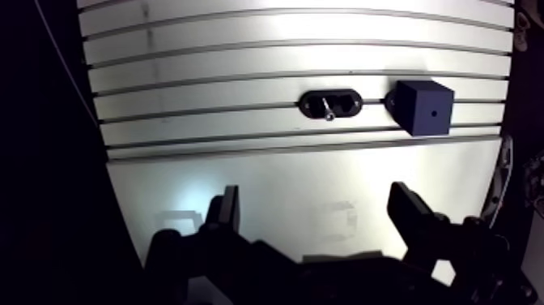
(1) Check the length of the small black oval holder @ (331, 105). [centimetres] Digits only.
Solution: 10.8
(2) Judging from the image, how far is the slotted aluminium table @ (283, 49) from the dark blue cube @ (425, 106) (centimetres)? Digits only.
Solution: 23.5
